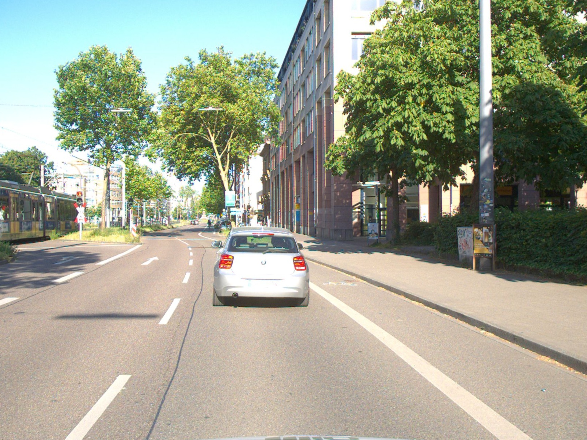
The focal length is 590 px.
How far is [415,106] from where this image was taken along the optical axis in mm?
18636

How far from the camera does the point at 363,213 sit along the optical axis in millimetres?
48421

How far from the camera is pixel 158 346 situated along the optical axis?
7374 mm

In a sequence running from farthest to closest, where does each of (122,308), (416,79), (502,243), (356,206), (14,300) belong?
1. (356,206)
2. (416,79)
3. (502,243)
4. (14,300)
5. (122,308)

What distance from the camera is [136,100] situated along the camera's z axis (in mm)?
41649

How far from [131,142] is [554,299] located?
122ft

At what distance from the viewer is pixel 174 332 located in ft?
27.5

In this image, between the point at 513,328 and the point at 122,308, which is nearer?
the point at 513,328

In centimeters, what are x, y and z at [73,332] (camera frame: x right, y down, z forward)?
(-306, 149, 821)

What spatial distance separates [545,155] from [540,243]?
4.76 m

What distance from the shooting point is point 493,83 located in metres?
19.1

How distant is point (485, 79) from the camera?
1662 cm

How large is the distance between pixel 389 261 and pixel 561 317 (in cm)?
1164

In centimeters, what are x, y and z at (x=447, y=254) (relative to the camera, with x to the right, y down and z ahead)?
(538, 116, 2090)

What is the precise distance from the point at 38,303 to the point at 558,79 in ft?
54.5

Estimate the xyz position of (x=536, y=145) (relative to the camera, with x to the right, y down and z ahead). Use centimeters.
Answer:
(769, -226, 1891)

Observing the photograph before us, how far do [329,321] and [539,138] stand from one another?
1329 cm

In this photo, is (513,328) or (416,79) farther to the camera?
(416,79)

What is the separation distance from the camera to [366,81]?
64.0 feet

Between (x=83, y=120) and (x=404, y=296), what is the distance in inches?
1362

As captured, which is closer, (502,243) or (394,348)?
(394,348)

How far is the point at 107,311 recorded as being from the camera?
1023cm

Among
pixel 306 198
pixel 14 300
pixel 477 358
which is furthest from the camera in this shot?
pixel 306 198
